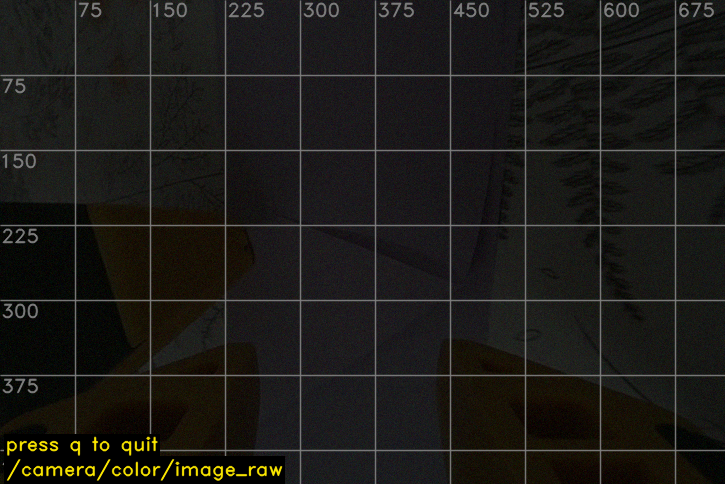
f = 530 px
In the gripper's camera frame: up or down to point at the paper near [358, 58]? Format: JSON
{"answer": "up"}
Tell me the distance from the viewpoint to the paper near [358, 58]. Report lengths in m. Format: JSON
{"answer_m": 0.130}
